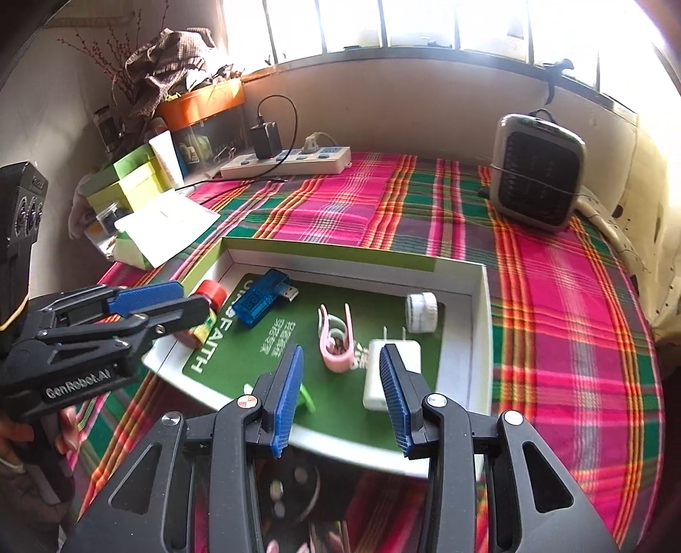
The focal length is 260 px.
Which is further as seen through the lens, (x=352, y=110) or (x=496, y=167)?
(x=352, y=110)

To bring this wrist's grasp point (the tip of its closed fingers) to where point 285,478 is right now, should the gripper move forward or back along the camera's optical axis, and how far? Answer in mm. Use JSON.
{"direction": "back", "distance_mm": 18}

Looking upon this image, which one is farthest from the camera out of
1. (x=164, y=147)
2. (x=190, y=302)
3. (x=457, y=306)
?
(x=164, y=147)

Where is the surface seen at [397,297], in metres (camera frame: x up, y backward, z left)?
(-0.010, -0.207, -0.047)

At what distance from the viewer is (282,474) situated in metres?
0.115

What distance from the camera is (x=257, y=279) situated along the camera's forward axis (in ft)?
0.794

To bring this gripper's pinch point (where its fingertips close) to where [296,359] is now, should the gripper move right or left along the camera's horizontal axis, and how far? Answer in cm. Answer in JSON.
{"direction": "left", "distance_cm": 1.9}

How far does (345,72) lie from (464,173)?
1.051 feet

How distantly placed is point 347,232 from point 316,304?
10.3cm

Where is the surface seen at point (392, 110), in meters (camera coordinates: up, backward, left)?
(0.345, -0.427, -0.106)

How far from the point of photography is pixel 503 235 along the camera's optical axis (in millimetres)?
249

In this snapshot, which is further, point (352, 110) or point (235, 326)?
point (352, 110)

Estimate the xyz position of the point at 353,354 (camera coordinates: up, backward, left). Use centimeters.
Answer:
(-4.5, -16.6, -1.0)

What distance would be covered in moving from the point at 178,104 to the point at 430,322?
0.652 metres

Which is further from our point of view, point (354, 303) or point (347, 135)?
point (347, 135)

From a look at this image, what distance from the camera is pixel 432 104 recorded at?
0.381m

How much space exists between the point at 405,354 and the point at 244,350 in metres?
0.120

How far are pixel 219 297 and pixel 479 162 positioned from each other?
0.481m

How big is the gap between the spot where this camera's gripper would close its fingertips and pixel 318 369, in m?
0.051

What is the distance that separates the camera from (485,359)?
13.1 centimetres

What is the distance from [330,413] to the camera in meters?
0.151

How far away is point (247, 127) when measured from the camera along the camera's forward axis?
1.961 ft

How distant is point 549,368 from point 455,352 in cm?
8.2

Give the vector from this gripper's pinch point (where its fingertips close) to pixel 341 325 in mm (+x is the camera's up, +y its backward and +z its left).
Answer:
(8, -55, -1)

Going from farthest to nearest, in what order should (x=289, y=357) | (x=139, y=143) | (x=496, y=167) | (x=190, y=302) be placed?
(x=139, y=143), (x=496, y=167), (x=190, y=302), (x=289, y=357)

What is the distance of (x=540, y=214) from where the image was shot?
0.771ft

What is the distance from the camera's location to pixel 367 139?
0.493m
